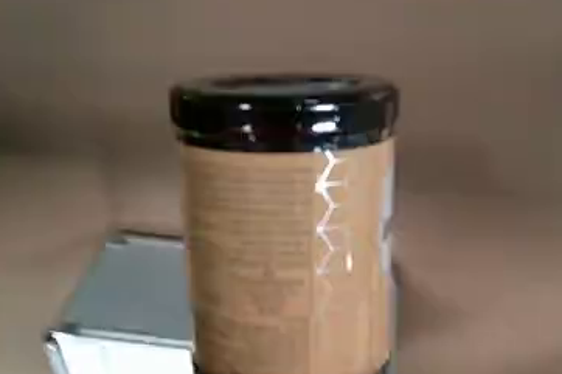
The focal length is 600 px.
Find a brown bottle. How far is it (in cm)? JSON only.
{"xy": [286, 154], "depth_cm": 10.0}
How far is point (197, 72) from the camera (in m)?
0.417
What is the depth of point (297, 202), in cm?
10.3
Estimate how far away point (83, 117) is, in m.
0.449
